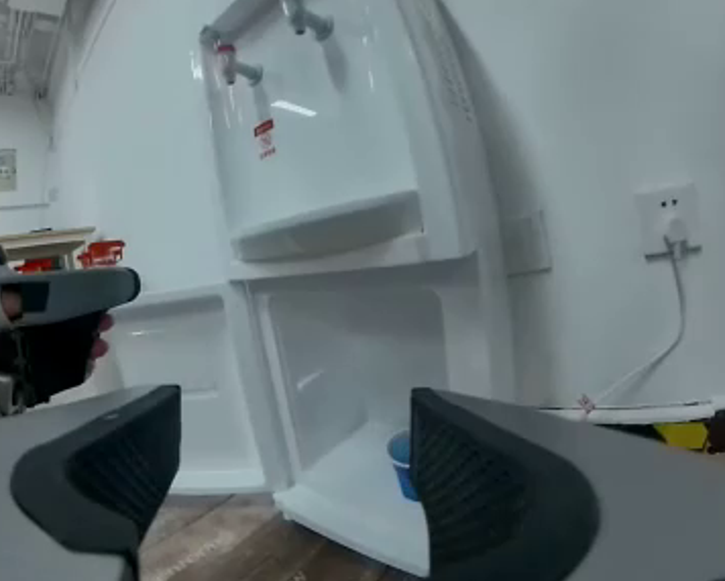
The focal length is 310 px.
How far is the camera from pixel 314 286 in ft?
1.152

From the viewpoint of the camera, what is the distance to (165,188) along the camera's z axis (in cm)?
93.9

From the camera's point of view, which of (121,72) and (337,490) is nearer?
(337,490)

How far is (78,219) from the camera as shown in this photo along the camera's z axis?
1.786 meters

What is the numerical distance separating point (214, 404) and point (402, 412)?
1.020ft

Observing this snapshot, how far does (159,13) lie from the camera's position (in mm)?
764

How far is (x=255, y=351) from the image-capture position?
0.411 metres

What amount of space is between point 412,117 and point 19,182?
4590mm

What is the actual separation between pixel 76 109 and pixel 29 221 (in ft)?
6.514

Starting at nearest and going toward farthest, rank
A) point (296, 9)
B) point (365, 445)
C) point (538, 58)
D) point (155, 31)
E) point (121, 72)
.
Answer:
point (296, 9)
point (538, 58)
point (365, 445)
point (155, 31)
point (121, 72)

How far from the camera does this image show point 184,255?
95.2 cm

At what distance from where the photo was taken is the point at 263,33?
28.9 centimetres

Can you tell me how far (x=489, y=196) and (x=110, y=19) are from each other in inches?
90.30

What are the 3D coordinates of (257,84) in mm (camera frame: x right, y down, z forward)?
(-123, -256, 314)

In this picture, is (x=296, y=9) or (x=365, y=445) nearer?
(x=296, y=9)

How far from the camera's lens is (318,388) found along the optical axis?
479 mm

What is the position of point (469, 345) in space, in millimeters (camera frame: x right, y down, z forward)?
(97, 51, 286)

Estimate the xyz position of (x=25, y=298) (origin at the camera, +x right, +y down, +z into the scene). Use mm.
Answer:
(-200, 15, 120)

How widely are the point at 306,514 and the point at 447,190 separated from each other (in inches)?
18.02

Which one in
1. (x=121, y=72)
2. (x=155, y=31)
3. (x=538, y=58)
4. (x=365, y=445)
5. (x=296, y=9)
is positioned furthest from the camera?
(x=121, y=72)

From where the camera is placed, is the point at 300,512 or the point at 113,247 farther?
the point at 113,247

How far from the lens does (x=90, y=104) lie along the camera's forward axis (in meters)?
1.311

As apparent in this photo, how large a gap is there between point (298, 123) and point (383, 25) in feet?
0.455
